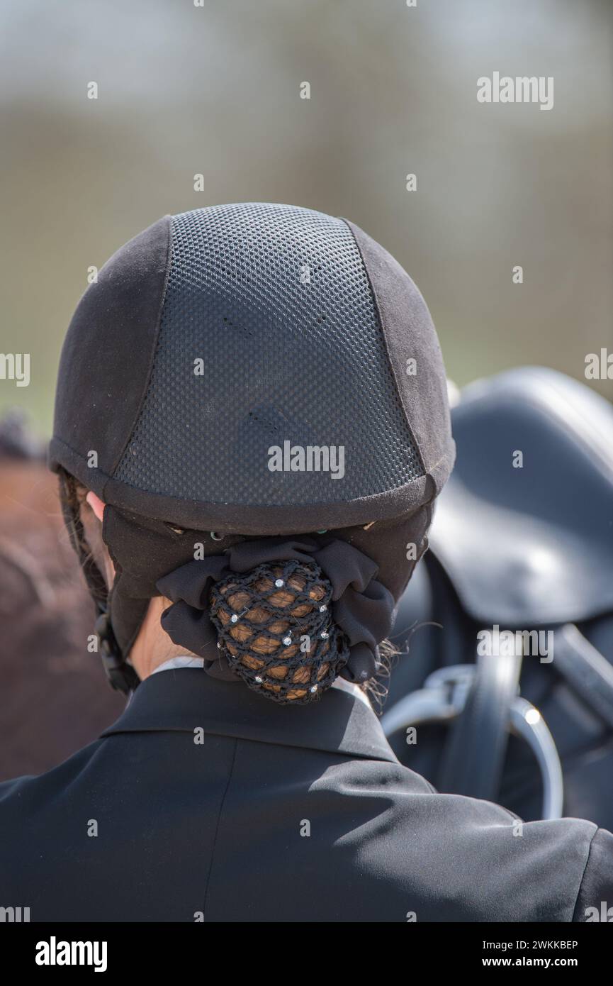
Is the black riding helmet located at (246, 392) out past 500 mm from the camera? Yes
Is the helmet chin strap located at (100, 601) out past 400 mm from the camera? Yes
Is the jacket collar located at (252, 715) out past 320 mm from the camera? Yes
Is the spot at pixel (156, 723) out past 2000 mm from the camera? No
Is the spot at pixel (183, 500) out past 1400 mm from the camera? No
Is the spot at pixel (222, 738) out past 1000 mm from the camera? No
